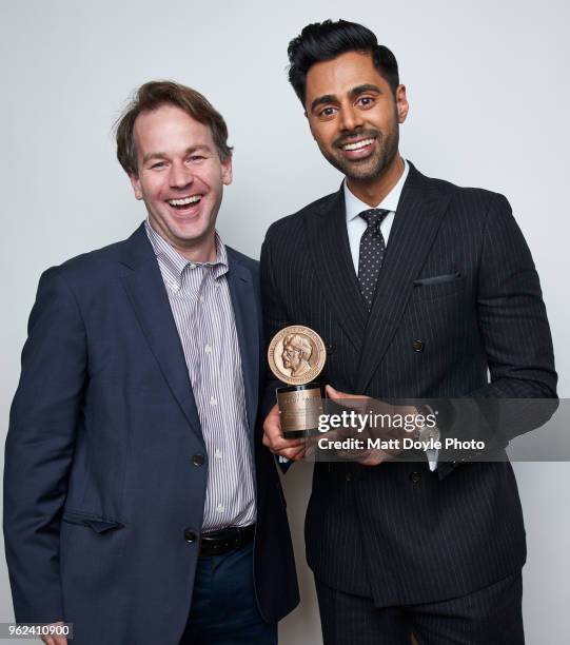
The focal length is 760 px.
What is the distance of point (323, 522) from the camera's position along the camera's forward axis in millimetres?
2596

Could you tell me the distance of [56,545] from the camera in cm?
253

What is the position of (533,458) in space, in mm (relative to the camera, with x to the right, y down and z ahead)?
(1155, 634, 3518)

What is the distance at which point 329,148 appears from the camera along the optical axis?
2572 mm

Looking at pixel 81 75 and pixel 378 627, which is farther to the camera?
pixel 81 75

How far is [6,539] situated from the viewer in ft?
8.26

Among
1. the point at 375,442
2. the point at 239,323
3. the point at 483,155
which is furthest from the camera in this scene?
the point at 483,155

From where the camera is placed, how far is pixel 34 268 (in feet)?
12.8

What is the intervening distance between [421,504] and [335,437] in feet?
1.17

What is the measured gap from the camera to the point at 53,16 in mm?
3857

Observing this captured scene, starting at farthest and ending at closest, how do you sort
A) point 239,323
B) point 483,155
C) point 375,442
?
point 483,155
point 239,323
point 375,442

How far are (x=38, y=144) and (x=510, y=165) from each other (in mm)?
2357

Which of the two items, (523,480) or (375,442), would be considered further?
(523,480)

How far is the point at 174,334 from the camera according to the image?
2.56 m

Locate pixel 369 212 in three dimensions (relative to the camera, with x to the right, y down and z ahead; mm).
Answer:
(287, -375, 2576)

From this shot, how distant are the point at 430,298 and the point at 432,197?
36 centimetres

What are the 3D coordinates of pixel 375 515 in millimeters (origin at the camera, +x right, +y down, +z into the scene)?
(294, 627, 2455)

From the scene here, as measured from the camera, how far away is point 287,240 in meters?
2.77

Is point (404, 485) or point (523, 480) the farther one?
point (523, 480)

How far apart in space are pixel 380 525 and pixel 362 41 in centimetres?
161

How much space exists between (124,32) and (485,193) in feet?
7.41

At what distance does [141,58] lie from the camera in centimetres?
382
